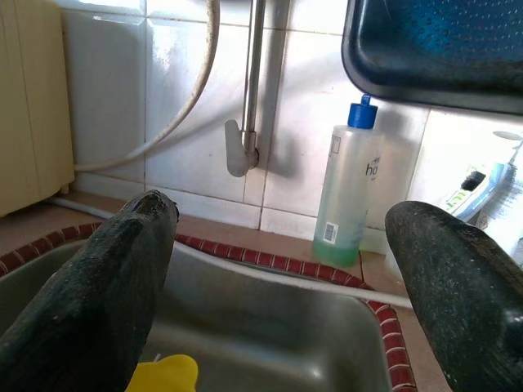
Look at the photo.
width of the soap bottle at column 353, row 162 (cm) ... 5.5
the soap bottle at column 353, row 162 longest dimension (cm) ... 21.1
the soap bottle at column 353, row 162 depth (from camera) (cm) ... 37.5
